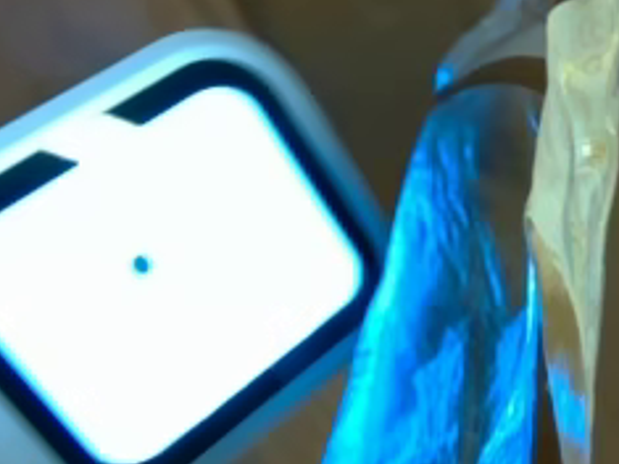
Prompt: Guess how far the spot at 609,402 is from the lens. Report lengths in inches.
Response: 11.3 in or so.

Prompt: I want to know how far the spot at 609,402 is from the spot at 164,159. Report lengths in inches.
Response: Roughly 7.0 in.

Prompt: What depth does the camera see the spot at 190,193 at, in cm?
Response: Roughly 20.5 cm from the viewpoint.

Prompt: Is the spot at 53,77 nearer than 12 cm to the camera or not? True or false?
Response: false

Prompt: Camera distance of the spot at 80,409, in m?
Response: Around 0.193 m.

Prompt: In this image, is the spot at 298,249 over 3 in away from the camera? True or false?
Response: true

